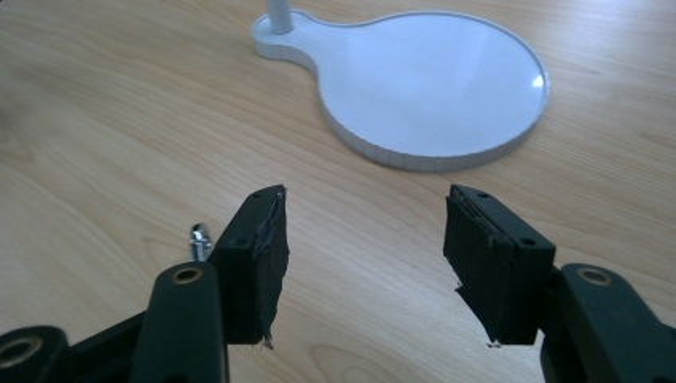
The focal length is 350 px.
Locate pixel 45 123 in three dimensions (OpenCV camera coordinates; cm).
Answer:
(-25.1, -5.8, 29.5)

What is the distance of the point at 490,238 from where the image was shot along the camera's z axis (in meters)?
0.077

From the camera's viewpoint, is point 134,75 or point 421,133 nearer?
point 421,133

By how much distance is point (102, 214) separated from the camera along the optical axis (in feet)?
0.773

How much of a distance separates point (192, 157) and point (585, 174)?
26.9 cm

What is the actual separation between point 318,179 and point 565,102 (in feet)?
0.625

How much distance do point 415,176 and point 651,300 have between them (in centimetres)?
13.8

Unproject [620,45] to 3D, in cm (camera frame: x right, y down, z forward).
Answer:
(23.2, -11.9, 28.2)

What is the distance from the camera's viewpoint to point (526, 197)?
0.702ft

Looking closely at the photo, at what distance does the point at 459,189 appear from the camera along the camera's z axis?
0.317ft

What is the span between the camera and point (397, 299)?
187 millimetres

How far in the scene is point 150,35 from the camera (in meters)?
0.355

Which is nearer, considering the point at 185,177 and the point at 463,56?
the point at 185,177

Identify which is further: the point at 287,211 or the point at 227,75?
the point at 227,75

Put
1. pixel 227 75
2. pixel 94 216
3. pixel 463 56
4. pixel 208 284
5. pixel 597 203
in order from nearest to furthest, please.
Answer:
pixel 208 284 < pixel 597 203 < pixel 94 216 < pixel 463 56 < pixel 227 75

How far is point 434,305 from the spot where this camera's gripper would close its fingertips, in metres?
0.099

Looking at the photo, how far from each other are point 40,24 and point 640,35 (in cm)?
59.9

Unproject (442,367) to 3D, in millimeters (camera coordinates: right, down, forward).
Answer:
(51, 86, 167)

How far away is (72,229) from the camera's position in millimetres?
232

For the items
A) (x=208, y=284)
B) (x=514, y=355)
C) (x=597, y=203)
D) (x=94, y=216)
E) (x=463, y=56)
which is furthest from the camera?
(x=463, y=56)

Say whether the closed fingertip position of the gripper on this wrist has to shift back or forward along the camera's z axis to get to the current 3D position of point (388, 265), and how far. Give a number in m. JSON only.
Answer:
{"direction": "forward", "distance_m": 0.086}

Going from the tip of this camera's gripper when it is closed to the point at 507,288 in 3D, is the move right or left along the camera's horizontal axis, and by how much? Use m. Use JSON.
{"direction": "right", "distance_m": 0.026}

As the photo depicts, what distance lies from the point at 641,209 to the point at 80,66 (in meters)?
0.471

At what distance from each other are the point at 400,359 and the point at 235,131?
196mm

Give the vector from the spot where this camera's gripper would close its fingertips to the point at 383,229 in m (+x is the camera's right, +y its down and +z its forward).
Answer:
(0.019, 0.016, 0.098)

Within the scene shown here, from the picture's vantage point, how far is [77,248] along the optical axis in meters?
0.223

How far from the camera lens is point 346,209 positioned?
220 mm
